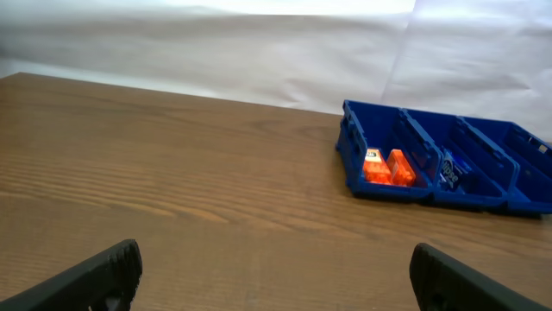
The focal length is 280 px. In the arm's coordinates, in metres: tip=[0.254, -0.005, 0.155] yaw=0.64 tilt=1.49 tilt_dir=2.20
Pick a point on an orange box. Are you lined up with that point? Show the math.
Orange box: pixel (403, 176)
Spot straight below the gripper: below the image
Gap right in the image ≈ 0.176 m
Gap up in the image ≈ 0.248 m
Image right, in the arm's axes = (cos(yaw), sin(yaw)) = (cos(0.64), sin(0.64)) = (0.802, 0.597)
Image up, in the arm's axes = (-sin(yaw), cos(yaw)) = (-0.597, 0.802)
Move = gap right · image right + gap up · image up = 0.176 · (0.802, 0.597) + 0.248 · (-0.597, 0.802) = (-0.007, 0.304) m
Goal = tip + move = (0.254, -0.005) + (-0.007, 0.304) = (0.247, 0.299) m
Length of the move = √((-0.007)² + 0.304²) = 0.304 m
Lined up (within 0.02 m)? 0.304 ≥ 0.02, so no
